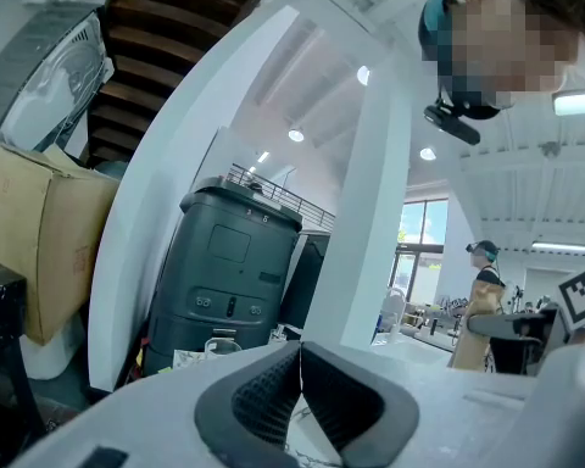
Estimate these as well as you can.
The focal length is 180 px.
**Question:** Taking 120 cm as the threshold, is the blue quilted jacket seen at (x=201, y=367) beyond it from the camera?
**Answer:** I can't find the blue quilted jacket in this picture.

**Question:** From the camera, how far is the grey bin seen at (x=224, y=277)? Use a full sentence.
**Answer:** The grey bin seen at (x=224, y=277) appears at a camera distance of 71.0 cm.

